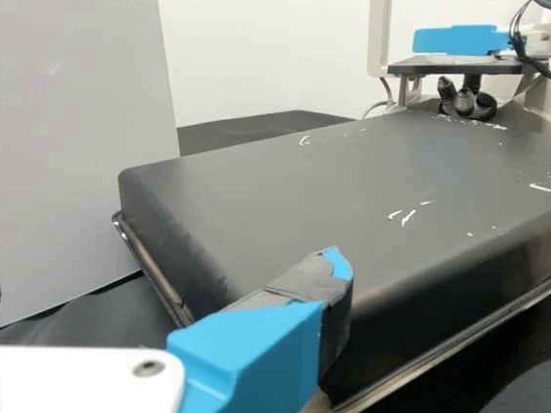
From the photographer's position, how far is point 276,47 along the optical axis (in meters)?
1.290

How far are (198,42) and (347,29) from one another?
40.2 cm

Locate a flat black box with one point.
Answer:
[359,205]

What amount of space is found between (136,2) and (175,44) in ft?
2.766

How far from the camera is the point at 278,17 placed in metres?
1.267

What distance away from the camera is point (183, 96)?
47.01 inches

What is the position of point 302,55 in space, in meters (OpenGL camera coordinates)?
(0.079, 0.447, -1.299)

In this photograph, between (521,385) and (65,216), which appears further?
(65,216)

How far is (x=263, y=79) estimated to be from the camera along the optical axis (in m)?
1.307

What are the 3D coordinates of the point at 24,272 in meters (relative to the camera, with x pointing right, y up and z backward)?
(-0.189, -0.050, -0.332)

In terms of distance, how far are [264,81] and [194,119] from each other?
0.813 feet

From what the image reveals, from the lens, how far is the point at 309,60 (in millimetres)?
1291

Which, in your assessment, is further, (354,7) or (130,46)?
(354,7)

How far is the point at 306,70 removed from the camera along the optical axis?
1310 mm

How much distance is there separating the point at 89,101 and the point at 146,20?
3.17 inches

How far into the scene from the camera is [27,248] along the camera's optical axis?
33.3 cm

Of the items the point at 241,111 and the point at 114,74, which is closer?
the point at 114,74

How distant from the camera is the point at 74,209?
0.346 meters
